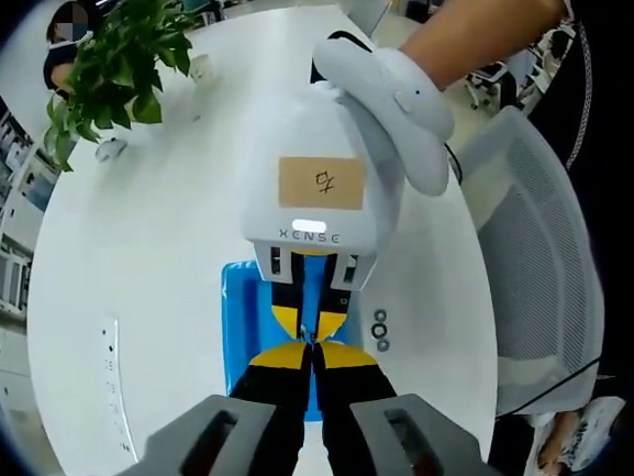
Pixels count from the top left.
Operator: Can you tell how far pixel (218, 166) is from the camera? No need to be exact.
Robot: 35 cm
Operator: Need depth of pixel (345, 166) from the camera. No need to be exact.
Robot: 7 cm
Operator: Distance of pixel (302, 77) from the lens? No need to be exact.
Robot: 46 cm
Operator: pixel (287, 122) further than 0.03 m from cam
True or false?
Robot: true
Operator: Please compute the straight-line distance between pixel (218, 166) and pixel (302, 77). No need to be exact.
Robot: 31 cm
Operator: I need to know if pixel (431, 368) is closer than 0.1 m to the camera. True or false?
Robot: false
